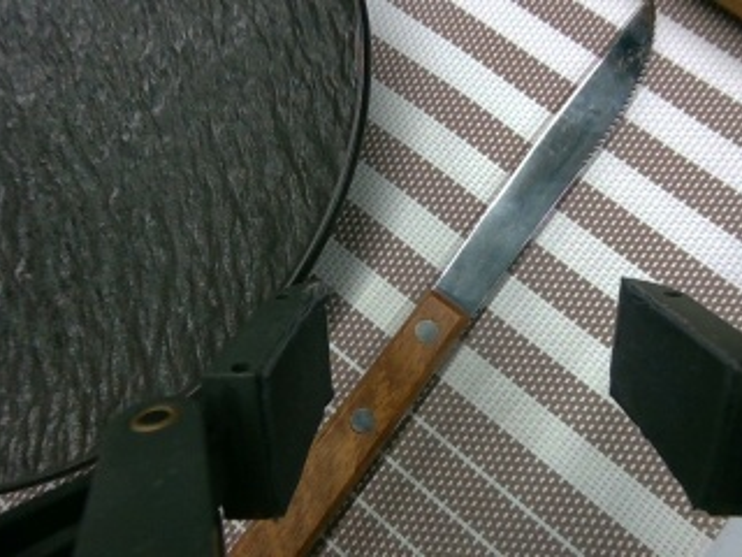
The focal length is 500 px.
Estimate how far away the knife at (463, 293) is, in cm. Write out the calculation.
Physical size ≈ 1.3 cm
Endpoints: (442, 278), (483, 308)
Size in the image = sqrt((483 - 442)^2 + (308 - 278)^2) = 51 px
Distance = focal length * physical size / size in the image = 500 * 1.3 / 51 = 12.7 cm
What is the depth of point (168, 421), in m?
0.064
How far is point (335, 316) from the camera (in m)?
0.140
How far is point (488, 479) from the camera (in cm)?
12.8
